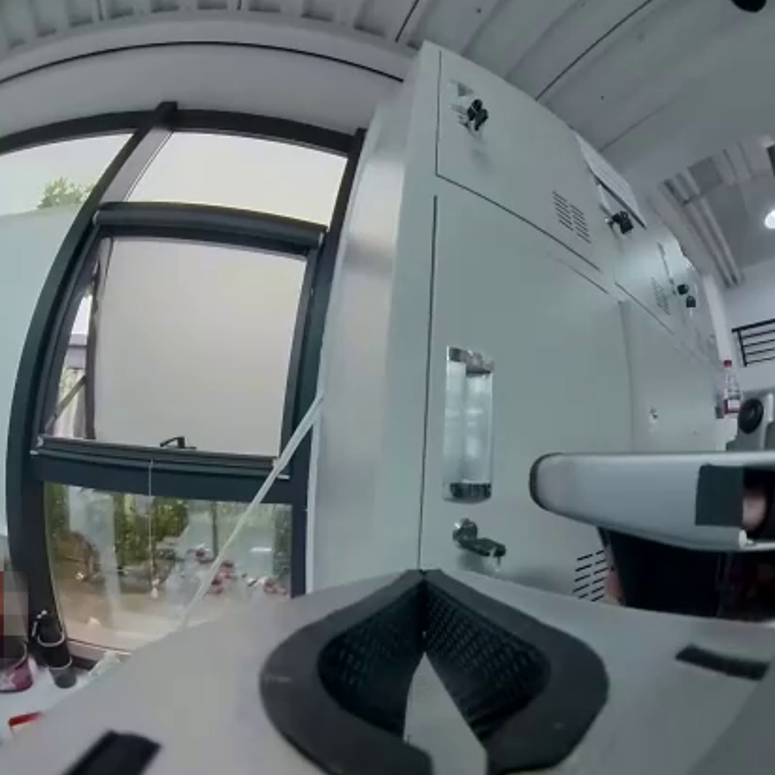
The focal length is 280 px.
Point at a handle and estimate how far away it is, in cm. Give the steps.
Position in the image: (464, 425)
Endpoints: (466, 502), (470, 351)
Apparent size = √((470 - 466)² + (502 - 351)²) = 151 px
True size ≈ 10.9 cm
Distance = focal length · true size / apparent size = 280 · 10.9 / 151 = 20.2 cm
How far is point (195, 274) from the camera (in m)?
0.765
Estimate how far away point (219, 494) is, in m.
0.698
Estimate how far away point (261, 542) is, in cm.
87.0
